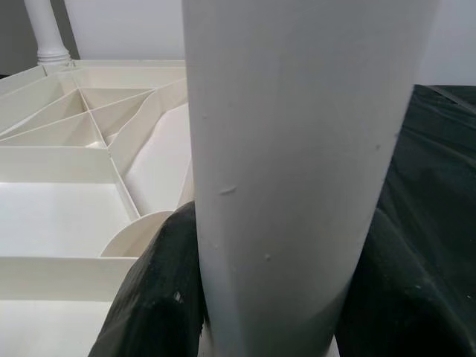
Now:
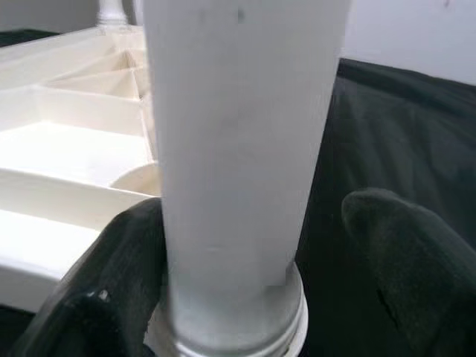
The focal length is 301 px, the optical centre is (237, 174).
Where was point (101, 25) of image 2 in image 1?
[42, 64]
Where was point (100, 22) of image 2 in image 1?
[41, 61]
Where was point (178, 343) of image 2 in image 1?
out of view
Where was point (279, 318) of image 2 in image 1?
out of view
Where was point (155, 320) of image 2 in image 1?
out of view
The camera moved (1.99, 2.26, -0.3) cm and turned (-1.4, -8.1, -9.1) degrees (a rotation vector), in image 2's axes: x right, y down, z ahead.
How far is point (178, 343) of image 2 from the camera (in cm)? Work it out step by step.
Same point in image 1: out of view, so can't triangulate
Depth by eye ~ 8.1 cm
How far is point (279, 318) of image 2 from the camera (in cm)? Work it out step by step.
Same point in image 1: out of view, so can't triangulate
Depth by eye ~ 7.9 cm
